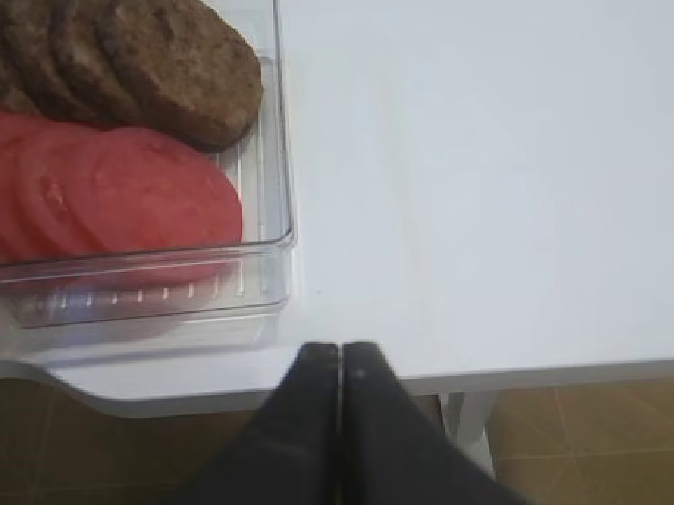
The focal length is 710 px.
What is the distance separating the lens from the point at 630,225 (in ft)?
1.119

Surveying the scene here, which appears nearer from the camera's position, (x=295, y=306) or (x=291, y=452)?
(x=291, y=452)

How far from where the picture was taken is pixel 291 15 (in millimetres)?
446

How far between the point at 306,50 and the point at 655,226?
218 millimetres

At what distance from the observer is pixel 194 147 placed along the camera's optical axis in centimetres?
35.8

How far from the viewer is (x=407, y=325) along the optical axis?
31.1cm

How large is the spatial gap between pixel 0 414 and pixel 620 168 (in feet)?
3.614

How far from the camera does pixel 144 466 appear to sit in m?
1.106

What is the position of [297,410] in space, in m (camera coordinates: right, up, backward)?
(-0.005, -0.020, -0.092)

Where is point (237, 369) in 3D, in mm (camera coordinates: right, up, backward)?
(-42, -49, -301)

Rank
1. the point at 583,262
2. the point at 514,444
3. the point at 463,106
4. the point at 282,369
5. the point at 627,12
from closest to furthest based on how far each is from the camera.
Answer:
the point at 282,369 → the point at 583,262 → the point at 463,106 → the point at 627,12 → the point at 514,444

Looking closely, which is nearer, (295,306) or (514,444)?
(295,306)

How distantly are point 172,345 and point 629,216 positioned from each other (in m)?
0.221

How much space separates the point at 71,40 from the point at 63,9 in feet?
0.066

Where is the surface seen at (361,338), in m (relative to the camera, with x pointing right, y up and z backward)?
(0.011, -0.037, -0.307)

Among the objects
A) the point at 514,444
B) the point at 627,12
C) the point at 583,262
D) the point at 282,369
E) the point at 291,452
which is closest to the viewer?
the point at 291,452

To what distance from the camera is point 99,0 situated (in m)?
0.351

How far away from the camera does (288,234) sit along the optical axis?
279 millimetres

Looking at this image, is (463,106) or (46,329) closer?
(46,329)

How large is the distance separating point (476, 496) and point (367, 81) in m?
0.358

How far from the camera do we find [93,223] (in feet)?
0.949

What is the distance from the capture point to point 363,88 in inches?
15.92

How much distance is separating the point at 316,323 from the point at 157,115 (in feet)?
0.408
